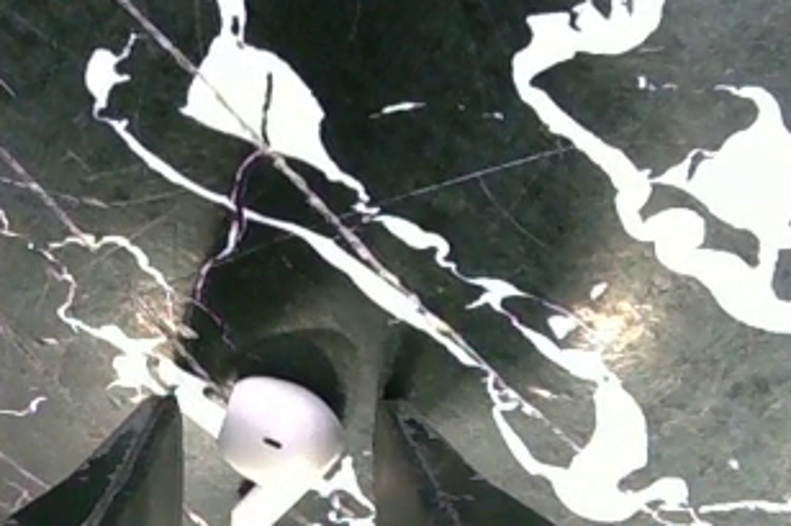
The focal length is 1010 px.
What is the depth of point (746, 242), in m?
0.127
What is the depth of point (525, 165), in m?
0.127
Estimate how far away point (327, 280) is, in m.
0.141
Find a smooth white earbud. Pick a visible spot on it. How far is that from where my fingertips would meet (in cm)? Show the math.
Where the fingertips would meet: pixel (272, 427), depth ≈ 14.9 cm
Smooth white earbud: pixel (283, 437), depth ≈ 14.8 cm
Ahead = object depth - fingertip depth = 14.8 - 14.9 = -0.1 cm
Right of the fingertips ≈ 0.2 cm
Down from the fingertips ≈ 0.1 cm
Distance = √(ahead² + right² + down²) = √((-0.1)² + 0.2² + 0.1²) = 0.2 cm
